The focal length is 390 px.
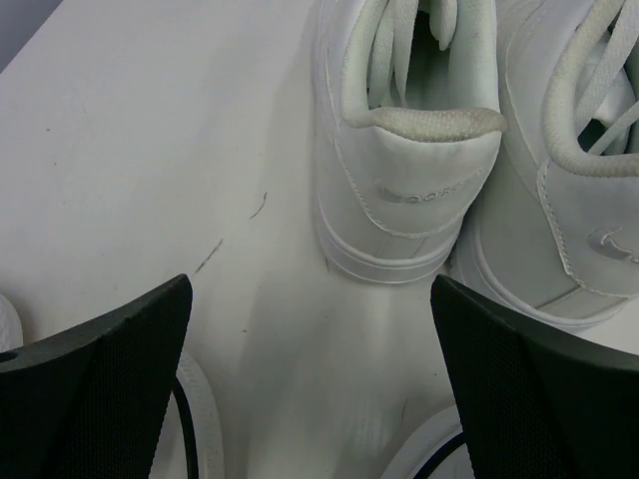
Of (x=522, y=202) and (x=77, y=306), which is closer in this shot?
(x=522, y=202)

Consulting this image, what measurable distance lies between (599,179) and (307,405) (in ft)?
0.476

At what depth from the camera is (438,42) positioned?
17.0 cm

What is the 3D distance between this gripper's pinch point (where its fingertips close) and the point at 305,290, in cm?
5.7

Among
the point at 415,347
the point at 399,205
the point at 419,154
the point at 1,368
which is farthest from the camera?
the point at 415,347

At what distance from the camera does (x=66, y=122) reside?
0.258 metres

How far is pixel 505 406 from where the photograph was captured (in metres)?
0.094

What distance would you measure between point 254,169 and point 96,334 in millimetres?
164

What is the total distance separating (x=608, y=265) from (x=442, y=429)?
96 millimetres

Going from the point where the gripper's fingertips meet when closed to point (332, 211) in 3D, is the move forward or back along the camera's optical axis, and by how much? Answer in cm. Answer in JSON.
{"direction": "forward", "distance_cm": 2.6}

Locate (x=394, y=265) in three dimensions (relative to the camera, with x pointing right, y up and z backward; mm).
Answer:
(33, -11, -176)

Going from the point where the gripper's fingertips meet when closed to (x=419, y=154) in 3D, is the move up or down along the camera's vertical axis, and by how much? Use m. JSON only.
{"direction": "up", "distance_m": 0.044}

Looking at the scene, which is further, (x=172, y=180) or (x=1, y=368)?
(x=172, y=180)

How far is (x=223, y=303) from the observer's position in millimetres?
203

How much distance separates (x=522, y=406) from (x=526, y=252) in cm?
8.2

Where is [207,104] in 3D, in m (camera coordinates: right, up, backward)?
(-0.077, 0.093, -0.265)

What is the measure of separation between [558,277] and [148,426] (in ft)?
0.482

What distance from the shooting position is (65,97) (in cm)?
26.8

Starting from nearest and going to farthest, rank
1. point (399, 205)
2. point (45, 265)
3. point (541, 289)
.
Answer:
point (399, 205) < point (541, 289) < point (45, 265)

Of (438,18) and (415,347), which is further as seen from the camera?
(415,347)

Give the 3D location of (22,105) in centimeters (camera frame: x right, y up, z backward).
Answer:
(-20.4, 9.3, -26.5)

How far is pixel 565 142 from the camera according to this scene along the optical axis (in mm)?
126

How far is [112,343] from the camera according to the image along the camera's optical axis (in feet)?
0.302

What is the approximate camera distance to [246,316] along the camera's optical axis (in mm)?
200

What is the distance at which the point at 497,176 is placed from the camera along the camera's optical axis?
15.8cm

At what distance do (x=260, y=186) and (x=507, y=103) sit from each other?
5.47 inches

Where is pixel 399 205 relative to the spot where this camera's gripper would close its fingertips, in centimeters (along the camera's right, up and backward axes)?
(3.1, 3.1, 1.3)
